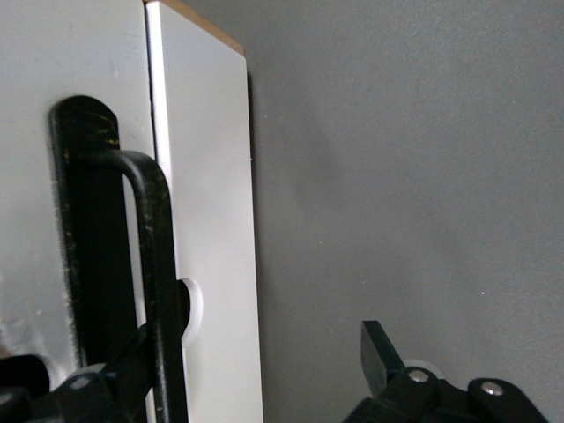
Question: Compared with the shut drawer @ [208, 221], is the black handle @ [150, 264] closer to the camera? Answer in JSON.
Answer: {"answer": true}

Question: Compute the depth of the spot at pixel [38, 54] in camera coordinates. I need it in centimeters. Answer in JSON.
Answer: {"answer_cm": 11.7}

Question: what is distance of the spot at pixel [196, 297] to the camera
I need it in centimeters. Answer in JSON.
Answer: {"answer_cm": 20.1}

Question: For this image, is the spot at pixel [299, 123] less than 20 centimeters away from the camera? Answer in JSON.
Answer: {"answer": false}

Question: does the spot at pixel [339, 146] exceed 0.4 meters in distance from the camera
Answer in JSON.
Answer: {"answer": false}

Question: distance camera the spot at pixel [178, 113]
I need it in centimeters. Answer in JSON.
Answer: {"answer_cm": 18.0}

